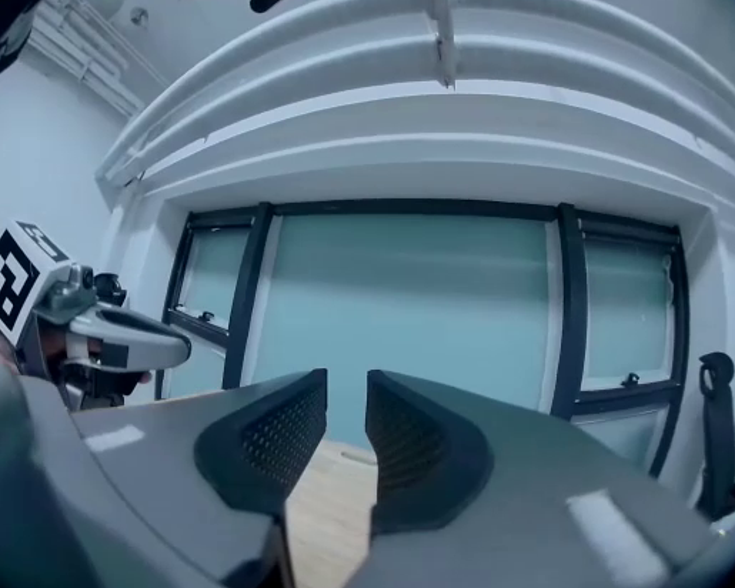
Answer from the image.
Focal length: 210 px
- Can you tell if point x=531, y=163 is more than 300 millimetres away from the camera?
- Yes
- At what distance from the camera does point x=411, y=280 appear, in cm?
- I'd say 98.5 centimetres.
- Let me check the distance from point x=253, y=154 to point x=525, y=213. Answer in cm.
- About 140.4 centimetres, straight-line.
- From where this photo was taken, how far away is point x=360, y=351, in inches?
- Roughly 39.5 inches from the viewpoint.
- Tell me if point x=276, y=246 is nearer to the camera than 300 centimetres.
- Yes
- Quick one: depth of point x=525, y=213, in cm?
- Close to 83.5 centimetres.
